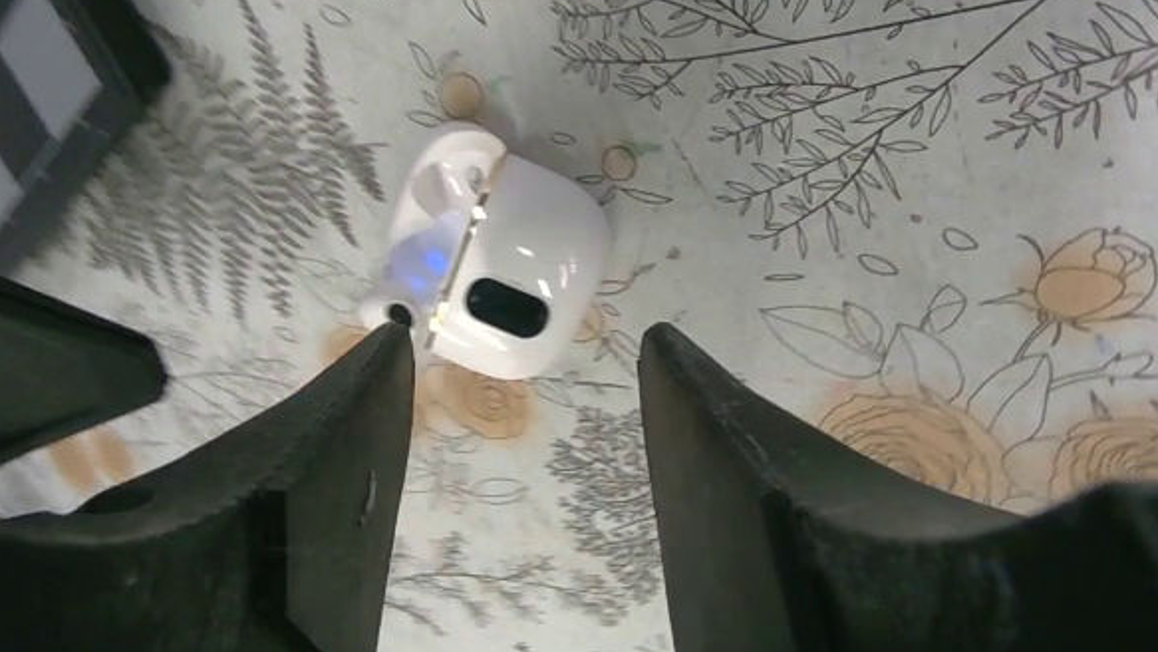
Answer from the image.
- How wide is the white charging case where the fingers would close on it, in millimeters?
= 51
